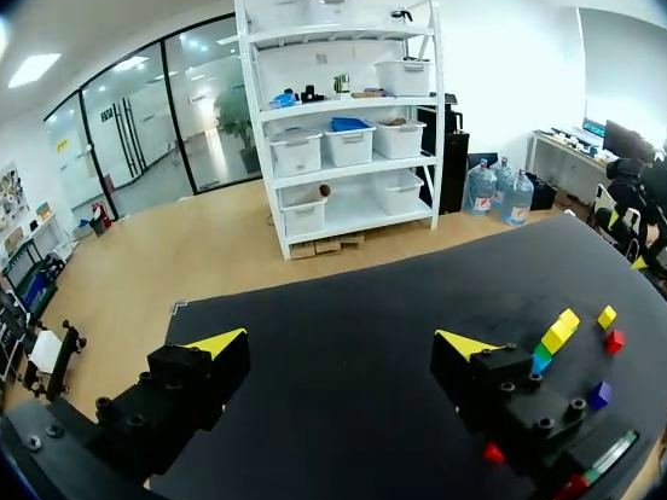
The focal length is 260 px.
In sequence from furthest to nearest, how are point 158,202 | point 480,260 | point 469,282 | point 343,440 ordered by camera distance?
point 158,202 → point 480,260 → point 469,282 → point 343,440

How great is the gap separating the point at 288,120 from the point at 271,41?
1.920 feet

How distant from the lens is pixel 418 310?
0.403 meters

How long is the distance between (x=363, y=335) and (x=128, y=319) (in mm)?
1750

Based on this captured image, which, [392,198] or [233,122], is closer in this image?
[392,198]

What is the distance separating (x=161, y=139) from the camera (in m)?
2.317

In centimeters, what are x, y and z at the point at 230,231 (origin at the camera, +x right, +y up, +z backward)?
(-88.9, 15.6, -206.1)

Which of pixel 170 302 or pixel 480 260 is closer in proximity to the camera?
pixel 480 260

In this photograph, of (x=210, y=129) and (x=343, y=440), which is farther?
(x=210, y=129)

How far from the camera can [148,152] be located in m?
2.354

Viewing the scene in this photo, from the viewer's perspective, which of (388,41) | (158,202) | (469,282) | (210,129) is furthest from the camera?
(158,202)

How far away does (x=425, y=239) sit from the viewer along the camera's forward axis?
1708 mm

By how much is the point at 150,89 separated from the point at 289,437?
10.982ft

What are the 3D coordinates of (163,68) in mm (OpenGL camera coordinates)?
(-1899, 1974, -1785)

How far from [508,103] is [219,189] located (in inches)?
131.34

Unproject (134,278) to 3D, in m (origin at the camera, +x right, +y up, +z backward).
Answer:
(-1.638, -0.251, -1.620)

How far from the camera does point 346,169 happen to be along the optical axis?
1423 mm

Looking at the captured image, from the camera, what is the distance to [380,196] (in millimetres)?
1762

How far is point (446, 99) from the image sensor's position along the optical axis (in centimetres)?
153.3

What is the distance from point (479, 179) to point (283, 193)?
4.890 feet

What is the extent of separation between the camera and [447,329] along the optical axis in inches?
14.31

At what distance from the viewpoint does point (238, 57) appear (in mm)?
1979

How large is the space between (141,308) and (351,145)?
1.751 metres
